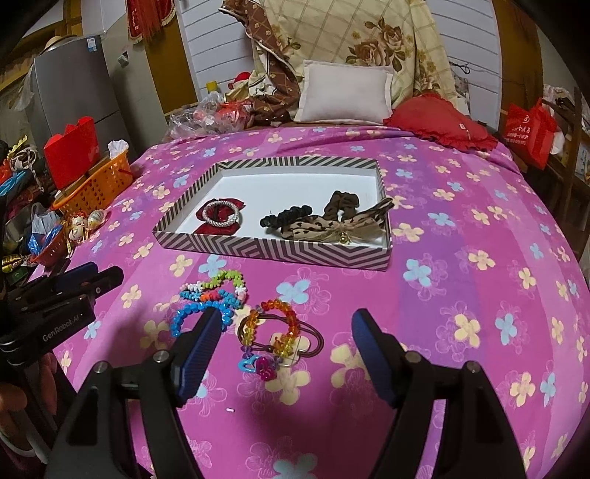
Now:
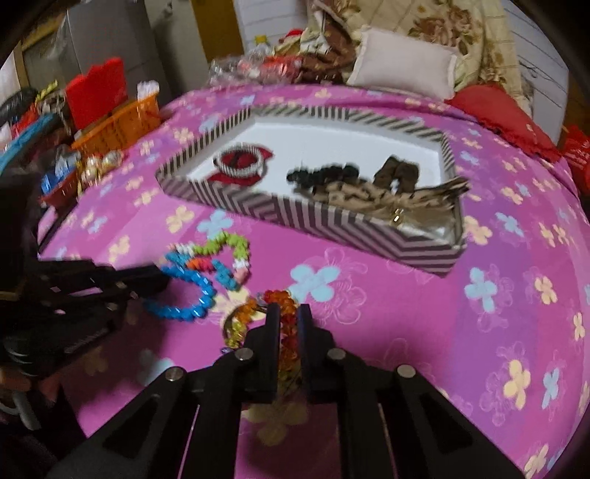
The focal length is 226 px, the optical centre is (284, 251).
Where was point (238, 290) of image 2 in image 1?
[242, 307]
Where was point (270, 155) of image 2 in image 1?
[242, 205]
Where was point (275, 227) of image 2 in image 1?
[259, 261]
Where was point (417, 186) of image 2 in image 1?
[358, 210]
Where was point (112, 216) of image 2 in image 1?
hidden
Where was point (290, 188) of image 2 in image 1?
[264, 231]
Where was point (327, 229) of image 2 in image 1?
[296, 256]
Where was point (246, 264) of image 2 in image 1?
[244, 289]
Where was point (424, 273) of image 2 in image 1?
[370, 271]
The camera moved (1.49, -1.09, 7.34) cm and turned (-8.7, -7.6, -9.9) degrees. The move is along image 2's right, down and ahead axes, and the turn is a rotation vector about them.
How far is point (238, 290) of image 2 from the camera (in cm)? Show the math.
In image 1: (242, 307)
Lens distortion: small
Without the rotation = (242, 307) rotated by (8.7, 7.6, 9.9) degrees = (267, 266)
Shift in x = 267 − 238 = 29 px
Pixels from centre = 267 − 284 = -17 px
Depth = (focal length × move right − pixels from centre × move ahead) / shift = (226 × 1.49 − (-17) × 7.34) / 29 = (336.74 − (-124.78)) / 29 = 461.52 / 29 = 15.9 cm
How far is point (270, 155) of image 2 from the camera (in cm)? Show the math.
In image 1: (242, 205)
Lens distortion: too large to triangulate
Depth by eye ≈ 26.6 cm
